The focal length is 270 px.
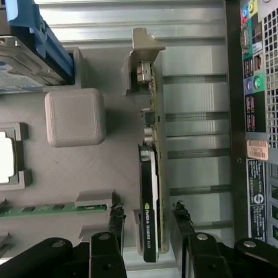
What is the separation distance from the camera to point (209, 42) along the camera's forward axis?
28.1 centimetres

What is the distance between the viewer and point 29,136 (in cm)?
26.8

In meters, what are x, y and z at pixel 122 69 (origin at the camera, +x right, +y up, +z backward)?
(-0.017, 0.072, -0.270)

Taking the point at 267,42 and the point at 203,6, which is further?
the point at 203,6

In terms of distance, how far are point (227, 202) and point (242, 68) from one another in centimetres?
14.2

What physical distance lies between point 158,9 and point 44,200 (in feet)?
0.759

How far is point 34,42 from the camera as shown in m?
0.138

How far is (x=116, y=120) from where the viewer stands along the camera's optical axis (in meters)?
0.274

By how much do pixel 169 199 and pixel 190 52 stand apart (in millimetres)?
158

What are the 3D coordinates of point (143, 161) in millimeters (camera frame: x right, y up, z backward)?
(4, -17, -202)

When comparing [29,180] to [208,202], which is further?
[208,202]

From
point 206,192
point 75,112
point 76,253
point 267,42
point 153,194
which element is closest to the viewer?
point 76,253

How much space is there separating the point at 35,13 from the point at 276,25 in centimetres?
18.1

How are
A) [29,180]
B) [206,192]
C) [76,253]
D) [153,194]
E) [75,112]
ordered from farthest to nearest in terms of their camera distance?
[206,192] > [29,180] > [153,194] > [75,112] > [76,253]

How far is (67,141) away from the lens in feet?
0.437

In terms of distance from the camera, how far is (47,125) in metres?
0.134

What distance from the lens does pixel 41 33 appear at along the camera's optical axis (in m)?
0.137

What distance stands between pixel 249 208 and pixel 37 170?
0.222m

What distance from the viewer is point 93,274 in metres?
0.080

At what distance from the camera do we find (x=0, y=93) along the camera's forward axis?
26.3 centimetres

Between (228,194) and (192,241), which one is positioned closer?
(192,241)

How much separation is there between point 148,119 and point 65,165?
0.376ft

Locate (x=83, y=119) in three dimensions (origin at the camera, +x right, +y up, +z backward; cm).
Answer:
(-2.8, 0.9, -13.2)
